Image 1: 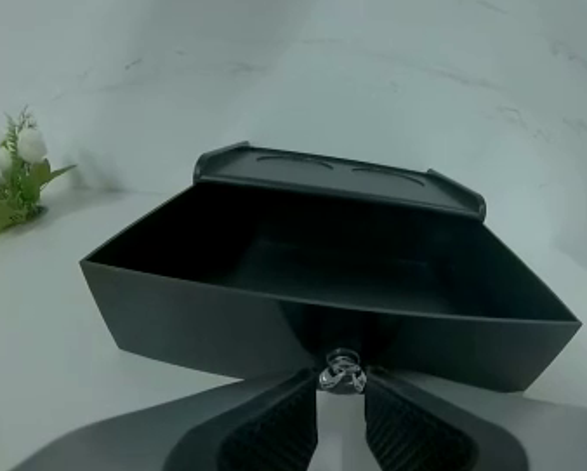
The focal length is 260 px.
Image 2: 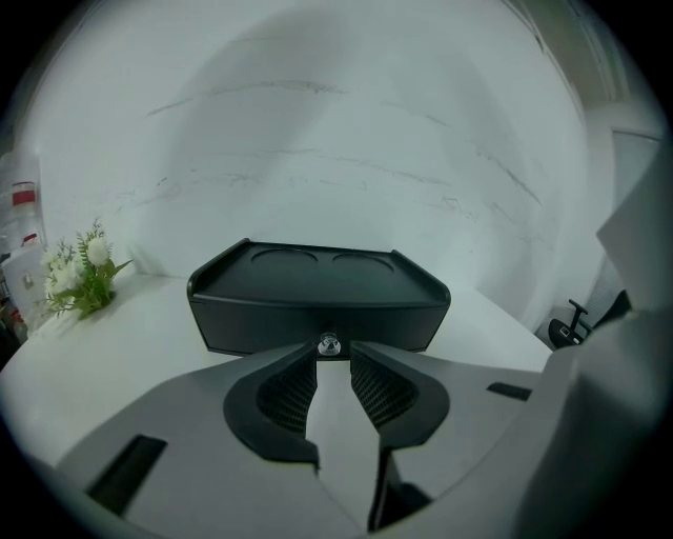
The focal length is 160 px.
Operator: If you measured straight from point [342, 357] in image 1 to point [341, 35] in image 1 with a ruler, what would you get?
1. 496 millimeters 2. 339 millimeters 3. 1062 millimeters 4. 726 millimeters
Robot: 2.
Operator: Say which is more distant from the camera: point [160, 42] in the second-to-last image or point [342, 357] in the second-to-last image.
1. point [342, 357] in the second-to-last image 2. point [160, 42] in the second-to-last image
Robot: 2.
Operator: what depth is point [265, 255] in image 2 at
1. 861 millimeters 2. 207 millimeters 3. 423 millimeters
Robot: 2.
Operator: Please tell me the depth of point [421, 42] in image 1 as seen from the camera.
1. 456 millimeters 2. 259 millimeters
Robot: 2.
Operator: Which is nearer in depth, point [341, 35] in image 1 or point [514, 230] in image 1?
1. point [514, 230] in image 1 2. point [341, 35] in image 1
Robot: 2.
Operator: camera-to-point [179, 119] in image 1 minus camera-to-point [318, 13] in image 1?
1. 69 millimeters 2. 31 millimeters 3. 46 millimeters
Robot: 1.
